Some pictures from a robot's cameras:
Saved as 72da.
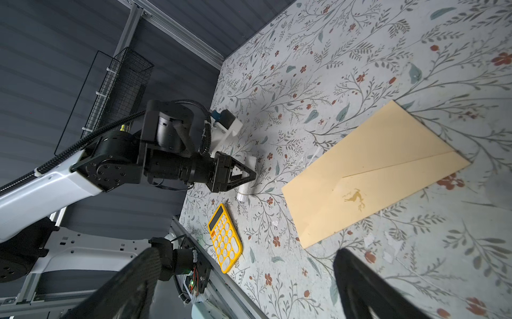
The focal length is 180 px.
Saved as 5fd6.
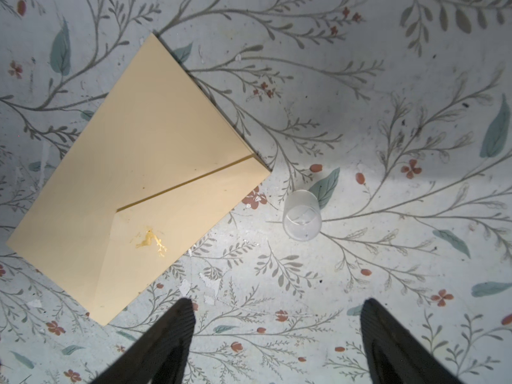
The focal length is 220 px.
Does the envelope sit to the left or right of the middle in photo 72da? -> right
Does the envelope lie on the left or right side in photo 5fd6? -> left
